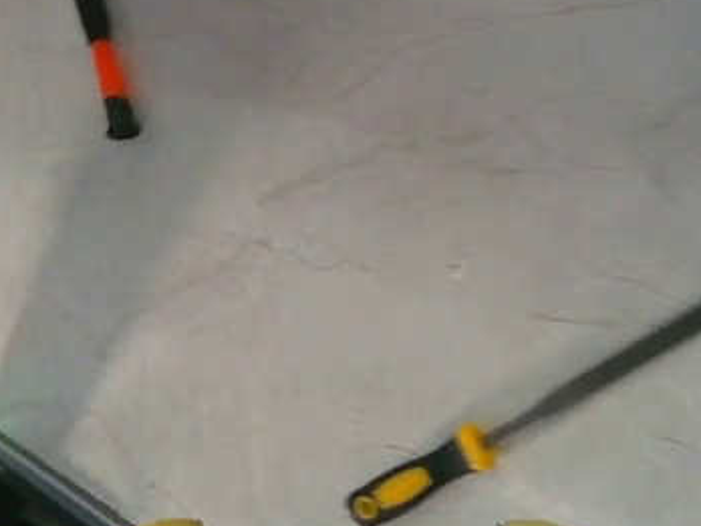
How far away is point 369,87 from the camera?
0.974ft

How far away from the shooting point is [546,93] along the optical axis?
0.844ft

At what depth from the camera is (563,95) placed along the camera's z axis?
10.00 inches

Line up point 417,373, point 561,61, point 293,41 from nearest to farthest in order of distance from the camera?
point 561,61
point 417,373
point 293,41

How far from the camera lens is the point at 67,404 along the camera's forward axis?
1.333 ft

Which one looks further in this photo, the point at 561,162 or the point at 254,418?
the point at 254,418

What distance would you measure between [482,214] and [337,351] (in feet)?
0.261

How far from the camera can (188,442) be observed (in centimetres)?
35.5

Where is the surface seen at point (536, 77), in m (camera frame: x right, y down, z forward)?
(0.061, -0.061, 0.259)

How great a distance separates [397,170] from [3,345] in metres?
0.272

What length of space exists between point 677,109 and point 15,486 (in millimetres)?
380

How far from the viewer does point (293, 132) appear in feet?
1.043

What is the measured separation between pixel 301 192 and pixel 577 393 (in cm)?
13.2

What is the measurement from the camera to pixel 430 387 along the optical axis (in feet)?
0.931

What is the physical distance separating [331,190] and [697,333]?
141 millimetres

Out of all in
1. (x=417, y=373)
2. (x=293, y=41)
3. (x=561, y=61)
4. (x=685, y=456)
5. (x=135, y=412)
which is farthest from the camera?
(x=135, y=412)

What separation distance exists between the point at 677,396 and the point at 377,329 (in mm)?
107

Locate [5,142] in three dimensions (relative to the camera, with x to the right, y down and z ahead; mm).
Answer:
(-192, -67, 436)

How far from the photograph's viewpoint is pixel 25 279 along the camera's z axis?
0.426 meters

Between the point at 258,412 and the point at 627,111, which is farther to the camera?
the point at 258,412

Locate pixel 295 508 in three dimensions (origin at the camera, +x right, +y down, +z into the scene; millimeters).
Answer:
(-22, 99, 320)

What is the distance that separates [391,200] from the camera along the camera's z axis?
292 millimetres

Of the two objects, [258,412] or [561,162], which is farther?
[258,412]
